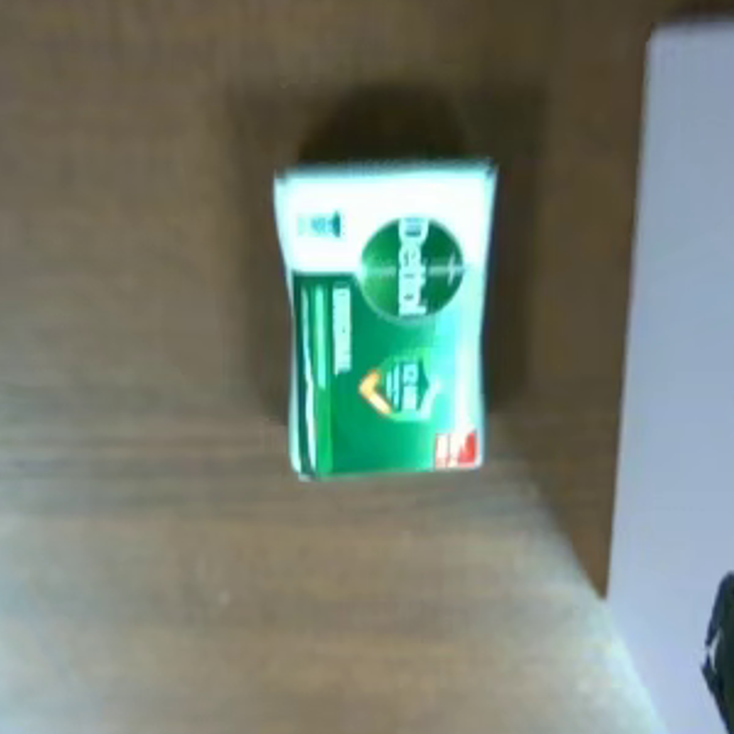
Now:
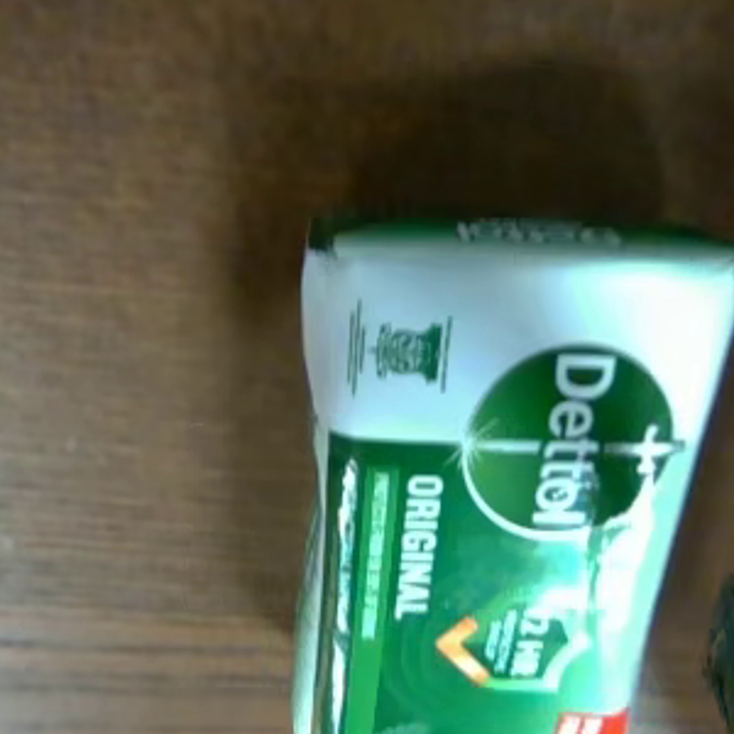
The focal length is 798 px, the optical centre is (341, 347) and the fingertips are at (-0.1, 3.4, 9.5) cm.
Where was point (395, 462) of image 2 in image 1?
[325, 282]
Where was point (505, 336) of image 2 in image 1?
[372, 213]
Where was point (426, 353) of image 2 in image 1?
[334, 225]
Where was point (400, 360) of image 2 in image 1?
[321, 230]
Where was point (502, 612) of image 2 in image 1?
[391, 367]
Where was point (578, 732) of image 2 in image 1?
[448, 448]
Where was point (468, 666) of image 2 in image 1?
[378, 403]
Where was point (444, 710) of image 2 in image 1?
[369, 434]
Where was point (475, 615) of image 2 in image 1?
[377, 369]
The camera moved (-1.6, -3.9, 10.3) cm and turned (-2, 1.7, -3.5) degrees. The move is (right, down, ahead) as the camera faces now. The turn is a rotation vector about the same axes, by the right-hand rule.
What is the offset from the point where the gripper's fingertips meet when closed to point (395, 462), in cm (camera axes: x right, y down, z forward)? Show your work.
Match in image 1: (325, 282)
Lens distortion: small
Without the rotation = (325, 282) rotated by (2, -1.7, 3.5) degrees = (306, 252)
Parallax in y = 252 - 462 = -210 px
Pixels from centre = 252 - 347 = -95 px
Depth = (focal length * move down - pixels from centre * move ahead) / parallax = (798 * (-3.9) - (-95) * 10.3) / (-210) = (-3112.2 - (-978.5)) / (-210) = -2133.7 / (-210) = 10.2 cm
Right of the camera = (x - centre x) * depth / focal length = (395 - 341) * 10.2 / 798 = 0.7 cm
Down from the camera = (y - centre y) * depth / focal length = (462 - 347) * 10.2 / 798 = 1.5 cm
From the fingertips = (right, down, depth) - fingertips = (0.7, 1.5, 10.2) - (-0.1, 3.4, 9.5) = (0.8, -1.9, 0.7) cm
Between the fingers? maybe
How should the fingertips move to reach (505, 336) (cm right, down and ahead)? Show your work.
Match in image 1: (372, 213)
Lens distortion: small
Without the rotation = (372, 213) rotated by (2, -1.7, 3.5) degrees = (357, 186)
Parallax in y = 186 - 336 = -150 px
Pixels from centre = 186 - 347 = -161 px
Depth = (focal length * move down - pixels from centre * move ahead) / parallax = (798 * (-3.9) - (-161) * 10.3) / (-150) = (-3112.2 - (-1658.3)) / (-150) = -1453.9 / (-150) = 9.7 cm
Right of the camera = (x - centre x) * depth / focal length = (505 - 341) * 9.7 / 798 = 2.0 cm
Down from the camera = (y - centre y) * depth / focal length = (336 - 347) * 9.7 / 798 = -0.1 cm
From the fingertips = (right, down, depth) - fingertips = (2.0, -0.1, 9.7) - (-0.1, 3.4, 9.5) = (2.1, -3.5, 0.2) cm
Between the fingers? no
